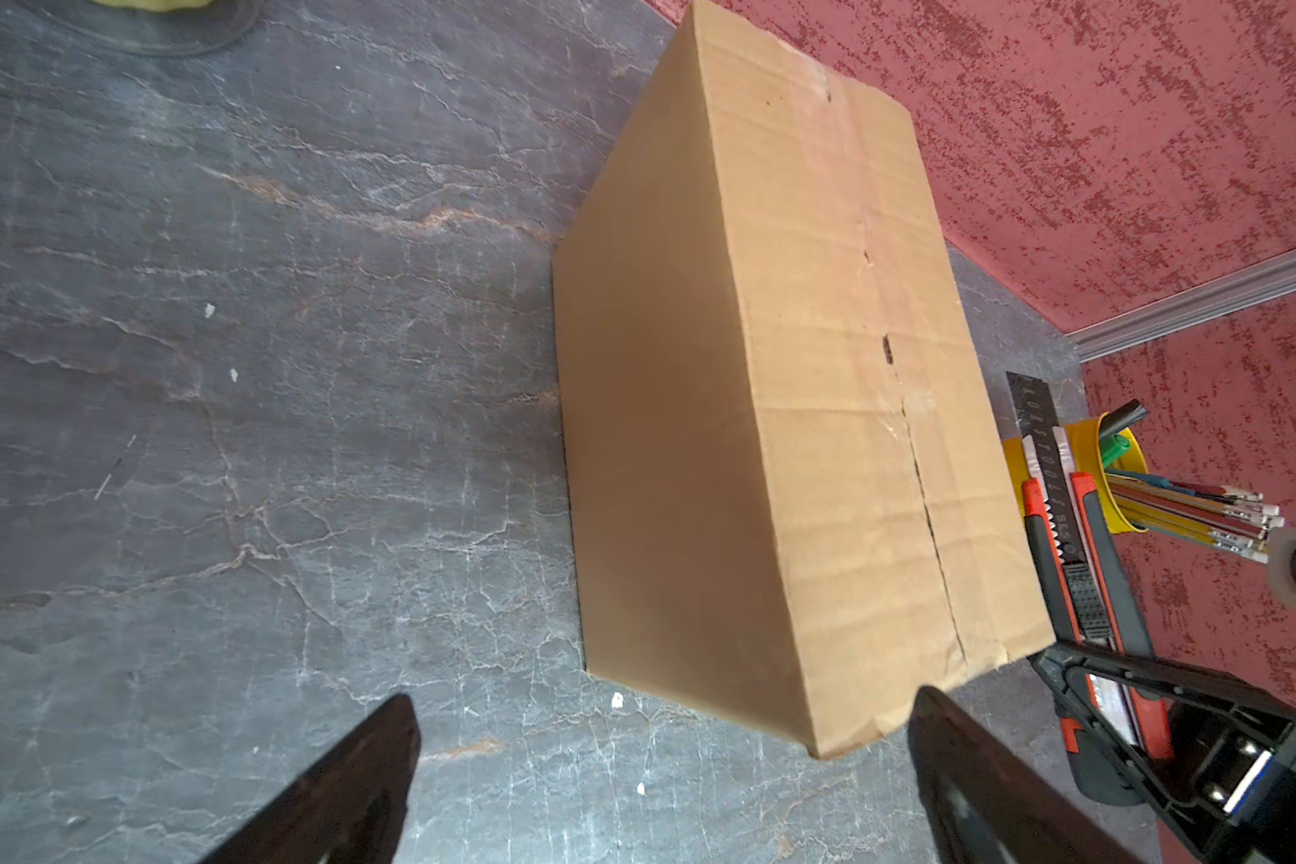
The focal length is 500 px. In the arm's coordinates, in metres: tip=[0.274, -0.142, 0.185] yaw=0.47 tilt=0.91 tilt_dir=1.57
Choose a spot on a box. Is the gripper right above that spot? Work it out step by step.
Box: pixel (803, 556)
Where the gripper would land: (473, 656)
Gap right in the image ~ 0.053 m
Gap up in the image ~ 0.032 m
Image right, in the arm's axes = (cos(yaw), sin(yaw)) = (cos(0.47), sin(0.47)) = (0.892, 0.453)
Image up, in the arm's axes = (-sin(yaw), cos(yaw)) = (-0.453, 0.892)
Move = gap right * image right + gap up * image up = 0.053 * (0.892, 0.453) + 0.032 * (-0.453, 0.892) = (0.033, 0.053) m
New position = tip + move = (0.274, -0.142) + (0.033, 0.053) = (0.307, -0.089) m
Distance to move = sqrt(0.033**2 + 0.053**2) = 0.062 m
Lined up (within 0.02 m)? 0.062 >= 0.02, so no
